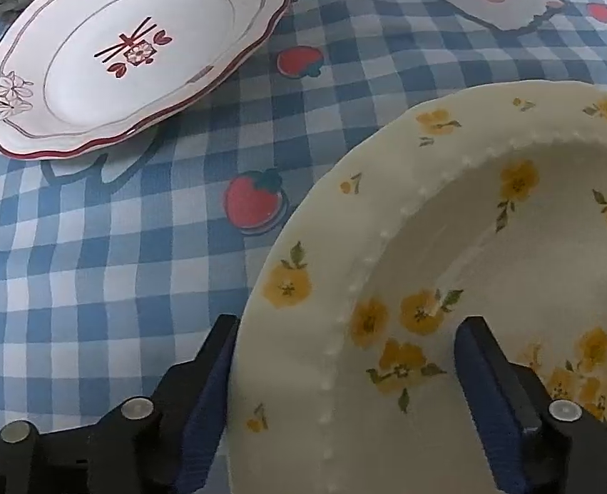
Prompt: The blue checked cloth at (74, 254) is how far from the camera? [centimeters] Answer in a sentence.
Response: The z-distance from the camera to the blue checked cloth at (74, 254) is 17.1cm.

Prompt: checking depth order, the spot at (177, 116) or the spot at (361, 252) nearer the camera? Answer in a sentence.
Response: Between the spot at (177, 116) and the spot at (361, 252), the lens is nearest to the spot at (361, 252).

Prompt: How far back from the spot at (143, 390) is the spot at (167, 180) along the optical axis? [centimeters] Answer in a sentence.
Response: The distance from the camera to the spot at (167, 180) minus the distance to the spot at (143, 390) comes out to 3.1cm.

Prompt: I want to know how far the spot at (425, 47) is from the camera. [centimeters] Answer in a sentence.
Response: From where the picture was taken, the spot at (425, 47) is about 19.1cm away.

